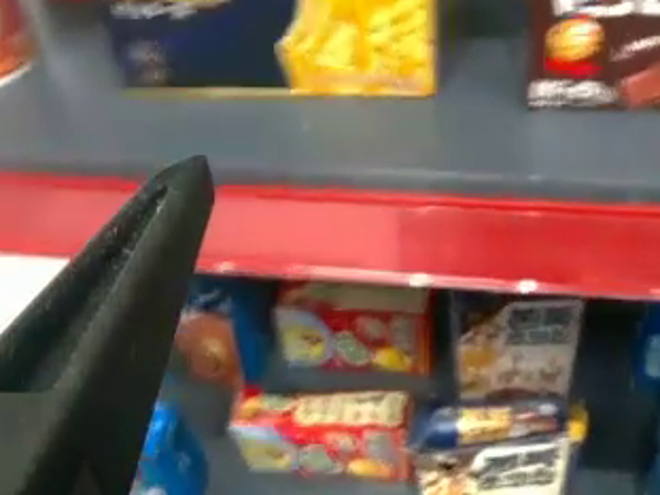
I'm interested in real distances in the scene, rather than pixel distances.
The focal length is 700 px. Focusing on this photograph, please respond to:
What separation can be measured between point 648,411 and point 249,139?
47.5 centimetres

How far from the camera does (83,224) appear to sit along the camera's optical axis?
32.7cm

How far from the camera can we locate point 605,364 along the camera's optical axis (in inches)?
25.40

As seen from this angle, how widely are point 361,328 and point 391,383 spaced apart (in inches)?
2.58

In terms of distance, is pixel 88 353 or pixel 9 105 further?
pixel 9 105

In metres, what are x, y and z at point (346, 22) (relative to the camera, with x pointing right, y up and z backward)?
(0.008, 0.097, -0.305)

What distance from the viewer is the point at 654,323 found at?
0.58 meters

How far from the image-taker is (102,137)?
331 mm

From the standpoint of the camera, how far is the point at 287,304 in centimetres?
64.2

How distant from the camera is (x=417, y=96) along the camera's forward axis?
0.33 metres

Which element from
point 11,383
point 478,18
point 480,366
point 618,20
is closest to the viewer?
point 11,383

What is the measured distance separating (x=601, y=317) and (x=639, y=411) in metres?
0.10

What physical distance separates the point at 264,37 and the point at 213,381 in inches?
16.64

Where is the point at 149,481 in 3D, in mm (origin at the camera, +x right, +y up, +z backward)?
(-140, -185, -593)

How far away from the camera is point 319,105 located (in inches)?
13.05

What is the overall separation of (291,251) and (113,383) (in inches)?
8.42

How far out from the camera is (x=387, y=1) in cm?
29.6

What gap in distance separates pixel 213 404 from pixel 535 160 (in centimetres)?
45.3

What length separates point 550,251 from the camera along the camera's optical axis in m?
0.28

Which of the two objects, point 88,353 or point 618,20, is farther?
point 618,20

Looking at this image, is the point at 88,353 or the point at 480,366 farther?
the point at 480,366

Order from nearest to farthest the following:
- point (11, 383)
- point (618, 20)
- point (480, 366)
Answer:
1. point (11, 383)
2. point (618, 20)
3. point (480, 366)

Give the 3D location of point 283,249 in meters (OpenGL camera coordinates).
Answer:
(-0.018, -0.001, -0.306)
